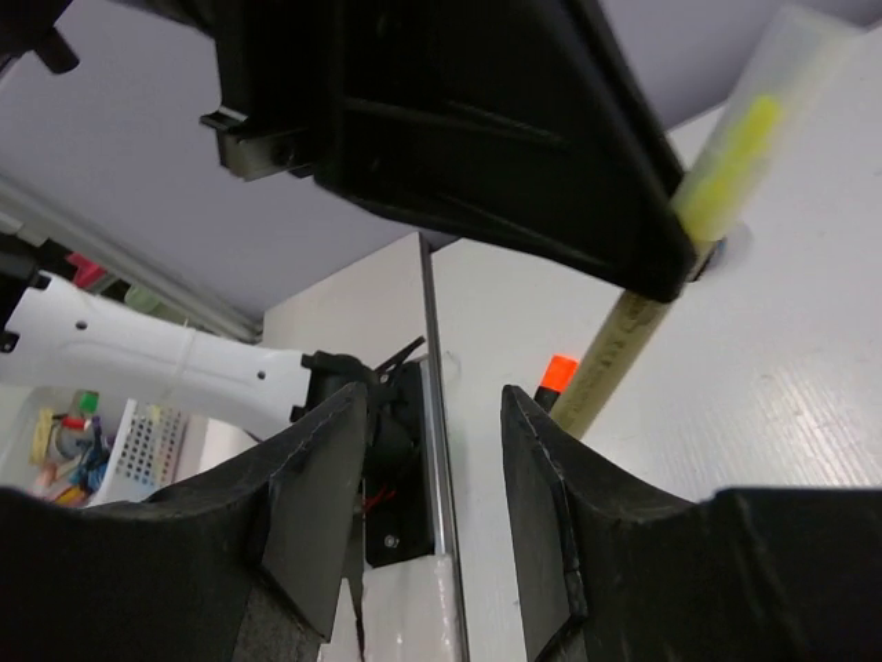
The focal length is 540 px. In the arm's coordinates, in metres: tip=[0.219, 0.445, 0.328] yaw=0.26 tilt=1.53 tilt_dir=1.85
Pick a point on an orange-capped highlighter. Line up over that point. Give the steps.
Orange-capped highlighter: at (561, 366)
Spot straight below the gripper: (678, 597)
Gap right in the image: about -0.050 m
Gap up in the image: about 0.188 m
Image right, in the arm's axes = (cos(yaw), sin(yaw)) = (cos(0.26), sin(0.26)) = (0.966, 0.257)
Image up, in the arm's axes = (-sin(yaw), cos(yaw)) = (-0.257, 0.966)
Move = gap right * image right + gap up * image up = -0.050 * (0.966, 0.257) + 0.188 * (-0.257, 0.966) = (-0.097, 0.169) m
Target = tip + move = (0.219, 0.445) + (-0.097, 0.169) = (0.122, 0.614) m
Distance to move = sqrt((-0.097)^2 + 0.169^2) = 0.195 m
Lined up to begin with (within 0.02 m)? 0.195 >= 0.02, so no
